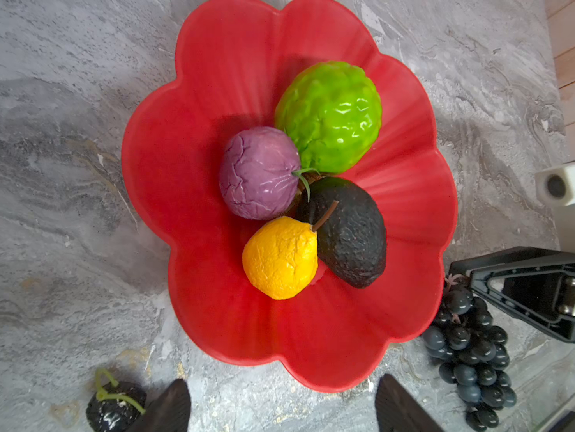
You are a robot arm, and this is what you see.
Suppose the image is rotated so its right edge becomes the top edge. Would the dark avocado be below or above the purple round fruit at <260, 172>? Above
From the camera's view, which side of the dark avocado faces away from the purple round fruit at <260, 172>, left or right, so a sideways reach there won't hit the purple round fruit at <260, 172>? Right
